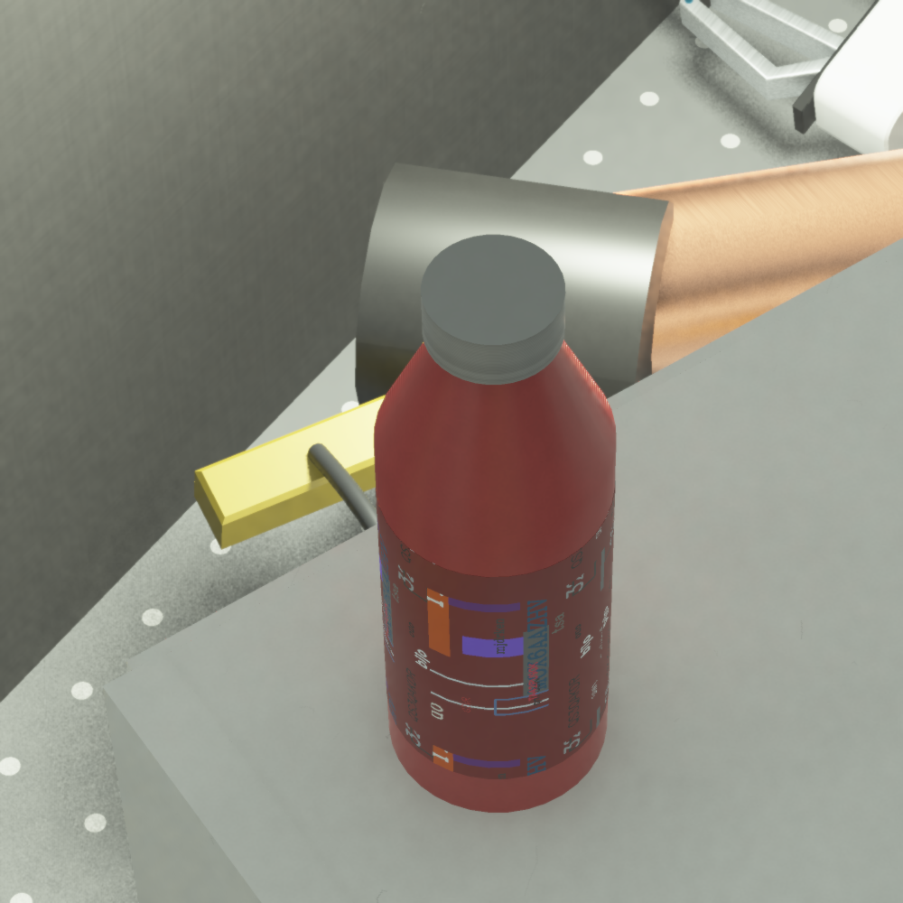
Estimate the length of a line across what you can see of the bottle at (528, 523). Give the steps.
True span: about 5.2 cm
Edge pixels: (377, 523), (613, 523)
Span in pixels = 613 - 377 = 236 px
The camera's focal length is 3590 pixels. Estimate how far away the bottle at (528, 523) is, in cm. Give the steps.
Depth = focal length * true span / span in pixels = 3590 * 5.2 / 236 = 79.1 cm
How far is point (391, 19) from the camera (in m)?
1.623
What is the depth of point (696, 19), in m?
1.712
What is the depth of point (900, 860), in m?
0.847
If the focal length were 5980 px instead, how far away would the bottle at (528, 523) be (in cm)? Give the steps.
Depth = focal length * true span / span in pixels = 5980 * 5.2 / 236 = 131.8 cm
